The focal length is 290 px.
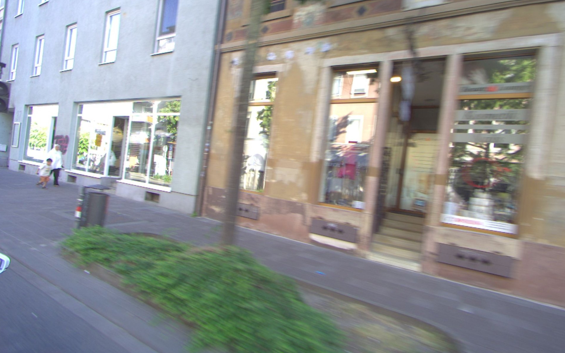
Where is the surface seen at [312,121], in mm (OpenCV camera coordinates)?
(661, -1163, 6522)

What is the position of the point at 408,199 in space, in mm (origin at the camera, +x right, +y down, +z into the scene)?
(3609, 629, 8312)

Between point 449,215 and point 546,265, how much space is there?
56.4 inches

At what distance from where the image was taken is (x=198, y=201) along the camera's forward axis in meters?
8.21

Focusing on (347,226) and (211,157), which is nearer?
(347,226)

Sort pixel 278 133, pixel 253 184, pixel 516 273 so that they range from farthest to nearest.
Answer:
pixel 253 184 > pixel 278 133 > pixel 516 273

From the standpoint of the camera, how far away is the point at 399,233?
6.33 metres

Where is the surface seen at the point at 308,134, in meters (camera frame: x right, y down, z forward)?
(0.58, -0.89, 6.56)

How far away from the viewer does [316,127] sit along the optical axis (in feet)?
21.1

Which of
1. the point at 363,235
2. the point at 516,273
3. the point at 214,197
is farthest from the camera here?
the point at 214,197

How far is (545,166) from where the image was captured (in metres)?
4.43

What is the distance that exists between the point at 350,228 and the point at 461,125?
2.69 metres

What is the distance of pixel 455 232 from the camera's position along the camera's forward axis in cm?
493

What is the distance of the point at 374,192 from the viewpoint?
573 cm

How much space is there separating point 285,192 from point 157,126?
7.43 meters

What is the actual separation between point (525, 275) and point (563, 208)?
1095 mm

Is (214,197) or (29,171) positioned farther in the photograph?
(29,171)

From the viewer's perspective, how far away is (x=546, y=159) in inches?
176

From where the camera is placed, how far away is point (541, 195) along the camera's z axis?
4.41 m

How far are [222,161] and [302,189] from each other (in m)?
2.54

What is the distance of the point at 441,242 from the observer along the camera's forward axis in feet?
16.4

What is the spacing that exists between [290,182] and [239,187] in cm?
325

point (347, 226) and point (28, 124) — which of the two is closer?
point (347, 226)
